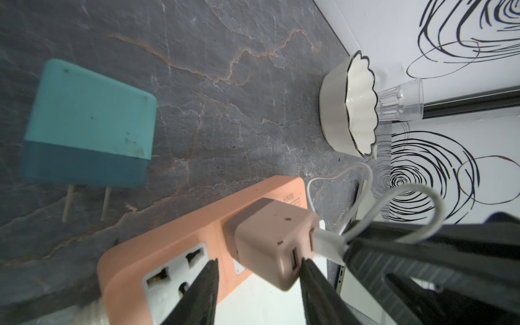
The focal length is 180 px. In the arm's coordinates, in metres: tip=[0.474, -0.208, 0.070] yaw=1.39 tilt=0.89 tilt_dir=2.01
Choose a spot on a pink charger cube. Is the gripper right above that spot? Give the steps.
Pink charger cube: pixel (275, 239)
Where the gripper would land: (258, 267)
Gap right in the image: about 0.002 m
Gap up in the image: about 0.016 m
Image right, in the arm's axes = (cos(yaw), sin(yaw)) = (cos(1.39), sin(1.39)) = (0.180, 0.984)
Image up, in the arm's axes = (-sin(yaw), cos(yaw)) = (-0.984, 0.180)
Move = gap right * image right + gap up * image up = 0.002 * (0.180, 0.984) + 0.016 * (-0.984, 0.180) = (-0.015, 0.005) m
New position = tip + move = (0.474, -0.208) + (-0.015, 0.005) = (0.459, -0.203) m
Distance to move = sqrt((-0.015)^2 + 0.005^2) = 0.016 m
Lined up (within 0.02 m)? 0.016 < 0.02, so yes
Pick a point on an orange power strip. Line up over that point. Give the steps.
Orange power strip: pixel (168, 239)
Where the gripper would land: (258, 267)
Gap right in the image: about -0.032 m
Gap up in the image: about 0.012 m
Image right, in the arm's axes = (cos(yaw), sin(yaw)) = (cos(1.39), sin(1.39)) = (0.180, 0.984)
Image up, in the arm's axes = (-sin(yaw), cos(yaw)) = (-0.984, 0.180)
Move = gap right * image right + gap up * image up = -0.032 * (0.180, 0.984) + 0.012 * (-0.984, 0.180) = (-0.018, -0.029) m
New position = tip + move = (0.474, -0.208) + (-0.018, -0.029) = (0.456, -0.237) m
Distance to move = sqrt((-0.018)^2 + (-0.029)^2) = 0.034 m
Lined up already (within 0.02 m)? 0.034 >= 0.02, so no
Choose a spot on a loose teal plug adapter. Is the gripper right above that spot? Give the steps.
Loose teal plug adapter: pixel (90, 112)
Where the gripper would land: (258, 267)
Gap right in the image: about -0.064 m
Gap up in the image: about 0.071 m
Image right, in the arm's axes = (cos(yaw), sin(yaw)) = (cos(1.39), sin(1.39)) = (0.180, 0.984)
Image up, in the arm's axes = (-sin(yaw), cos(yaw)) = (-0.984, 0.180)
Move = gap right * image right + gap up * image up = -0.064 * (0.180, 0.984) + 0.071 * (-0.984, 0.180) = (-0.081, -0.050) m
New position = tip + move = (0.474, -0.208) + (-0.081, -0.050) = (0.393, -0.258) m
Distance to move = sqrt((-0.081)^2 + (-0.050)^2) = 0.095 m
Lined up (within 0.02 m)? 0.095 >= 0.02, so no
